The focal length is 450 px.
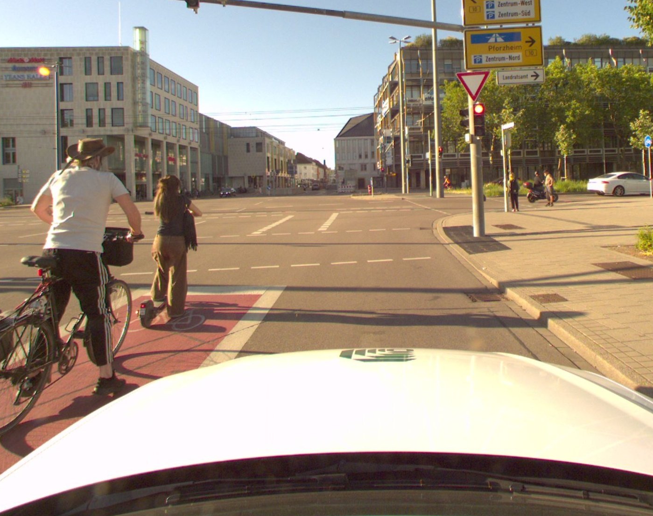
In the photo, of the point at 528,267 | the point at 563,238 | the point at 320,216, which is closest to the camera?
the point at 528,267

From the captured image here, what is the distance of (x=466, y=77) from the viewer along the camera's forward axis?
10380 millimetres

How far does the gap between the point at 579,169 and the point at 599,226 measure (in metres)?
66.6

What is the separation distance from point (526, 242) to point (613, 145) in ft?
227

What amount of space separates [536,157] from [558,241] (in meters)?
61.5

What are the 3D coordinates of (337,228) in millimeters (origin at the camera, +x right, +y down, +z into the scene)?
(392, -875, 13749)

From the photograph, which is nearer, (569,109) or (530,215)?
(530,215)

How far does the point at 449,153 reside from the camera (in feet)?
207

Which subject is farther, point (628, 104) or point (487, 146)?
point (487, 146)

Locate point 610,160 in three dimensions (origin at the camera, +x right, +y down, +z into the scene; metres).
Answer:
(42.86, -14.09, 62.73)

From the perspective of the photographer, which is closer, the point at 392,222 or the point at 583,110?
the point at 392,222

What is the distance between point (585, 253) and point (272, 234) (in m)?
7.98

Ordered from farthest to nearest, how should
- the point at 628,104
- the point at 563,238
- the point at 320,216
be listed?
the point at 628,104
the point at 320,216
the point at 563,238

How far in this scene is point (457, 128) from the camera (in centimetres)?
5518

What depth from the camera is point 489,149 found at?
69169mm

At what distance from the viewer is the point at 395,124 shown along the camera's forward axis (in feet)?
226

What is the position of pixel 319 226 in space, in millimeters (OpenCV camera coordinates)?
(-140, -1013, 14710)

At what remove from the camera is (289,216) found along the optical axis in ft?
62.9

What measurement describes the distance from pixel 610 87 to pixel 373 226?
51879 mm

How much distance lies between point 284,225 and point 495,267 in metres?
9.32

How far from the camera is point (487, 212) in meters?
17.7

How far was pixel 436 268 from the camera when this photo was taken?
297 inches

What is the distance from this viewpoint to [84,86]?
6182 cm
